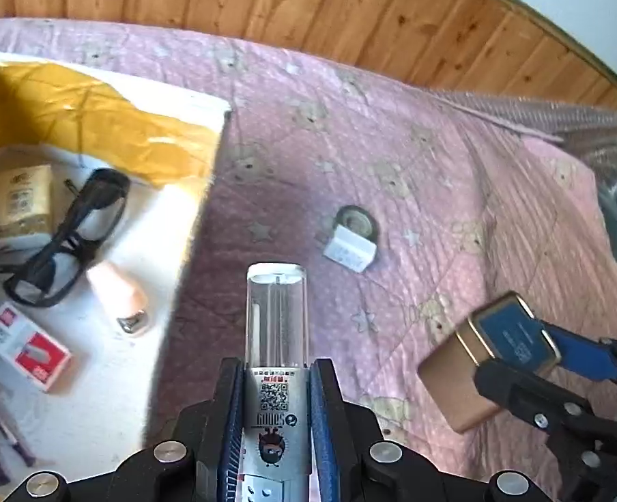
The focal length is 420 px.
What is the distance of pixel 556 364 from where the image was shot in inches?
6.97

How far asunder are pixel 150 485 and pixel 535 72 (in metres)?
0.805

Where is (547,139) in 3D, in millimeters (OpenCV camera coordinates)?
(471, -218, 712)

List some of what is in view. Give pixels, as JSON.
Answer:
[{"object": "slim clear-capped tube", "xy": [276, 356]}, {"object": "open box", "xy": [209, 165]}]

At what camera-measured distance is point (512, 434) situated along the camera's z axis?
37.7 cm

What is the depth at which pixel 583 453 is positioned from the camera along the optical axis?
10.6 centimetres

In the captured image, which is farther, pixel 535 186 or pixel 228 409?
pixel 535 186

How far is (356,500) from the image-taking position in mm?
70

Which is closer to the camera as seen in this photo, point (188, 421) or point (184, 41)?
point (188, 421)

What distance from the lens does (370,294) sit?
40.4 centimetres

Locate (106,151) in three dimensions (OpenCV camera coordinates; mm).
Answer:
(-180, -91, 339)

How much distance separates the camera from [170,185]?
370 millimetres

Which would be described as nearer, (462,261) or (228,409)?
(228,409)

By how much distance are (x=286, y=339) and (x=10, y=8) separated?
660 millimetres

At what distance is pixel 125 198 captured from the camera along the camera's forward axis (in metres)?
0.342

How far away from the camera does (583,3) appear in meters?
0.504

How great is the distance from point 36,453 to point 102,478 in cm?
23.3

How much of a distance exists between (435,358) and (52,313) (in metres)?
0.273
